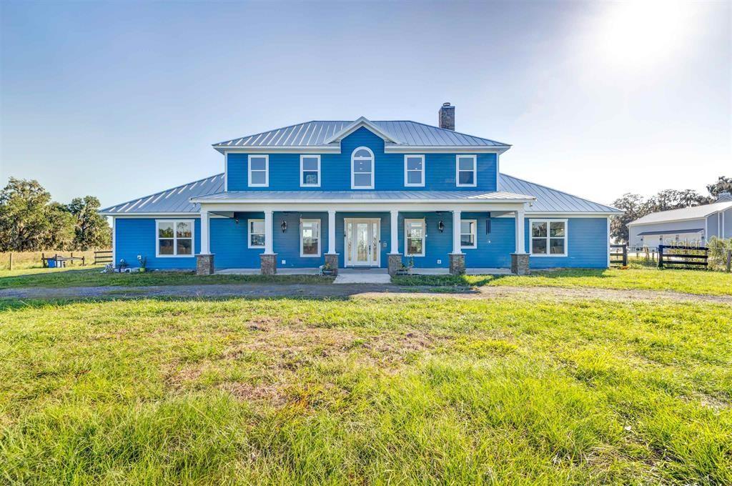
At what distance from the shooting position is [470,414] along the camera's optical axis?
8.57 ft

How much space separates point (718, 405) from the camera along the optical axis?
2.76m

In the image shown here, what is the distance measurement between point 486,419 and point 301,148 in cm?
1410

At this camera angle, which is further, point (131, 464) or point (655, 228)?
point (655, 228)

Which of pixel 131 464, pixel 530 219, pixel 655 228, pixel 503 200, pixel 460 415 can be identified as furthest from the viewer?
pixel 655 228

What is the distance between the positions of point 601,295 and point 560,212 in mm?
8287

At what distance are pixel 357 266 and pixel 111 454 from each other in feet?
41.7

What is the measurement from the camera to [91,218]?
134ft

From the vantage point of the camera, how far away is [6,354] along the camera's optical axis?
12.5 ft

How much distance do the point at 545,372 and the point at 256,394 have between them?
3236mm

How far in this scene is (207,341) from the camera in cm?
440

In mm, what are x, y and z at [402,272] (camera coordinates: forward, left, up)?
(12359, -1547, -1272)

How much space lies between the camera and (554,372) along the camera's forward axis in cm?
332

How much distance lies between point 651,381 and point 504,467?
8.01 feet

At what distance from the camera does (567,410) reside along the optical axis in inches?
104

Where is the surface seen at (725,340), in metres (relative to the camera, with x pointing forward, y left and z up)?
(4.41, -5.50, -1.49)

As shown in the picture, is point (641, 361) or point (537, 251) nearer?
point (641, 361)

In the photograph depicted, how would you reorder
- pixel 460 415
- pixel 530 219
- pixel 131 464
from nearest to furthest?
pixel 131 464 < pixel 460 415 < pixel 530 219

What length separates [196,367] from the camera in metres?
3.59

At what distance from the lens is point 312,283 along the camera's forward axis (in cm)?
1035

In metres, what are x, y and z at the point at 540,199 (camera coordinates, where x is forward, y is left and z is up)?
(15.80, -9.58, 2.41)

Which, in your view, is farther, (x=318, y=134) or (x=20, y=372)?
(x=318, y=134)

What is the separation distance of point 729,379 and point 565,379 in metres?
1.81
